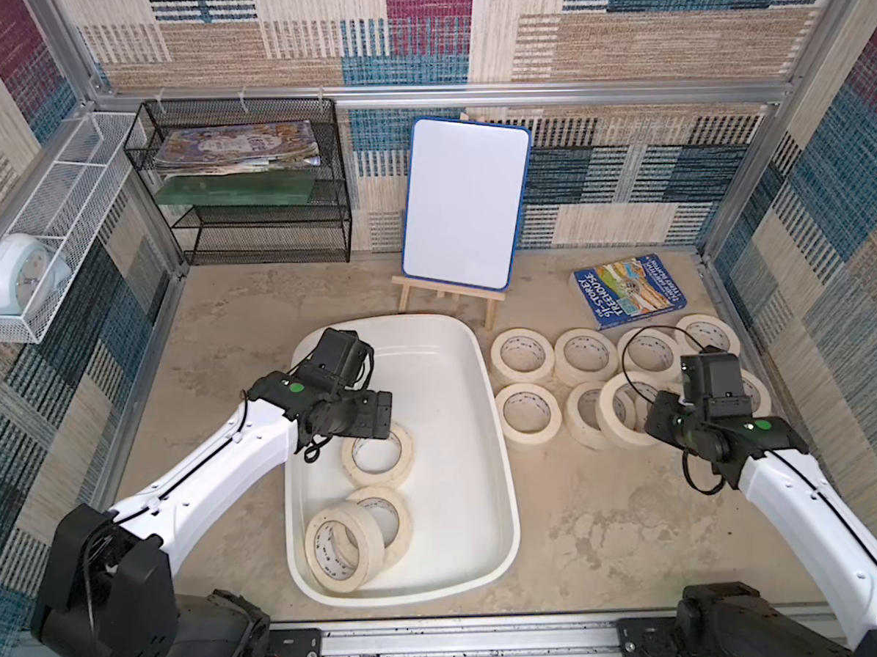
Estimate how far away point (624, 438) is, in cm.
82.3
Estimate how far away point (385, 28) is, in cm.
89.1
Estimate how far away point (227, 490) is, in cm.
49.4
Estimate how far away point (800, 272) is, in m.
0.989
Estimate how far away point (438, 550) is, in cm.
82.7
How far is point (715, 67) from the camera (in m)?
0.961
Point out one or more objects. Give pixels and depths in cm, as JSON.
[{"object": "tape roll", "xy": [398, 549], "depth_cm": 81.2}, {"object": "tape roll", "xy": [345, 553], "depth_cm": 80.4}, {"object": "black wire mesh shelf", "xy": [245, 180], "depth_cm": 106.2}, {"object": "small wooden easel", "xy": [492, 298], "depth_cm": 106.7}, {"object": "white board blue frame", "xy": [465, 183], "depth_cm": 99.6}, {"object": "blue storey book", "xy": [619, 292], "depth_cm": 113.3}]
